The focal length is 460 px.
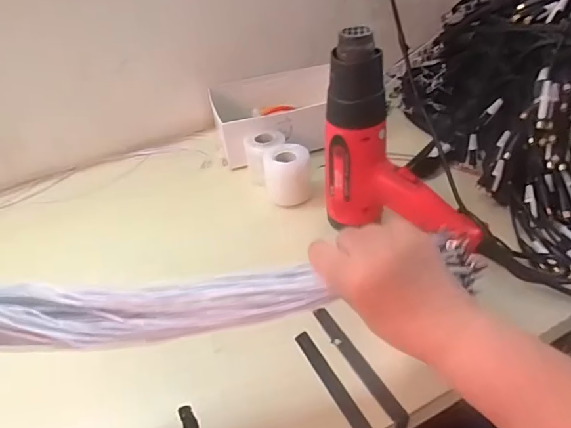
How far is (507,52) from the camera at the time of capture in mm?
593

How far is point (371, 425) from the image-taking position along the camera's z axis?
1.287 feet

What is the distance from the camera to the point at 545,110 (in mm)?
501

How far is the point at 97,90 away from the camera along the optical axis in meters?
0.750

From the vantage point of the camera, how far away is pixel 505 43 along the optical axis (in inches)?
23.45

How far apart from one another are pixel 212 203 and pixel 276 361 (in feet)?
1.321

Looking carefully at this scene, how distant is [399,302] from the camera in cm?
31.8

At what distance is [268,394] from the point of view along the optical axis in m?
0.440

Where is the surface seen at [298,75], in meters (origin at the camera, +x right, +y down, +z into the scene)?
(0.024, -0.247, 0.824)

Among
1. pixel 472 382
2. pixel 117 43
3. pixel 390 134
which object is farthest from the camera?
pixel 390 134

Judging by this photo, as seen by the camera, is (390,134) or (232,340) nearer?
(232,340)

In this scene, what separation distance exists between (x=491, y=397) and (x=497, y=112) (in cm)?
43.8

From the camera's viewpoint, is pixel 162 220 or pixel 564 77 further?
pixel 162 220

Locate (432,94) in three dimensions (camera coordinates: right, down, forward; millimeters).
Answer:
(246, -201, 773)

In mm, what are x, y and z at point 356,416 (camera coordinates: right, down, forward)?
(61, 176, 400)

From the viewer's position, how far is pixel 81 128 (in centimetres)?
76.2

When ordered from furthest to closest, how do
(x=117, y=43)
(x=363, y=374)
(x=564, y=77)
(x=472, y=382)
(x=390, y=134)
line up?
(x=390, y=134) → (x=117, y=43) → (x=564, y=77) → (x=363, y=374) → (x=472, y=382)

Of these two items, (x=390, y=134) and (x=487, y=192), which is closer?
(x=487, y=192)

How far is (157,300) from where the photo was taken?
12.64 inches

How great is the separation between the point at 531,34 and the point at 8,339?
24.35 inches

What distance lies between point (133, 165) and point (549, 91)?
0.597 m

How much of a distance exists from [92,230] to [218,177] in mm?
221

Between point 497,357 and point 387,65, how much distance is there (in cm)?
72.4
